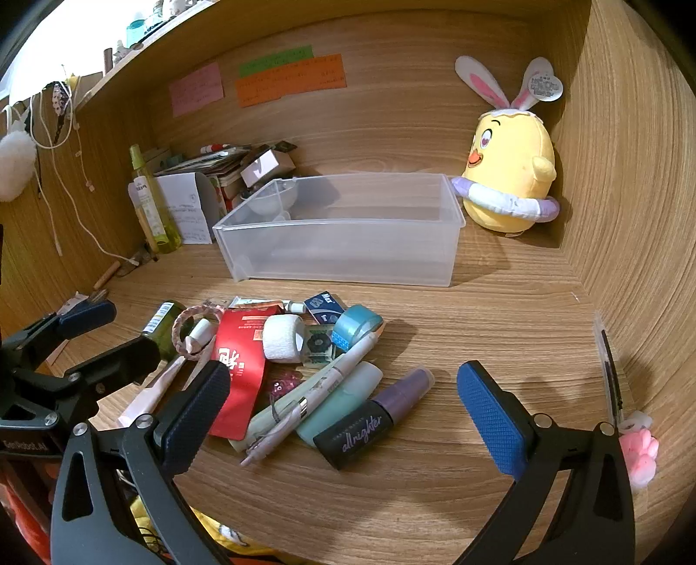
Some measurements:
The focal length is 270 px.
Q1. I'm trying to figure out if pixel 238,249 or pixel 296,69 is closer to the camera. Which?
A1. pixel 238,249

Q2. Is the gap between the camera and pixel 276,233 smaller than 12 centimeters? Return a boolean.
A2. false

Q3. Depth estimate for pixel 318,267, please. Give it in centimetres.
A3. 28.2 centimeters

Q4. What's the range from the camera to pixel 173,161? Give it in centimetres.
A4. 46.0 centimeters

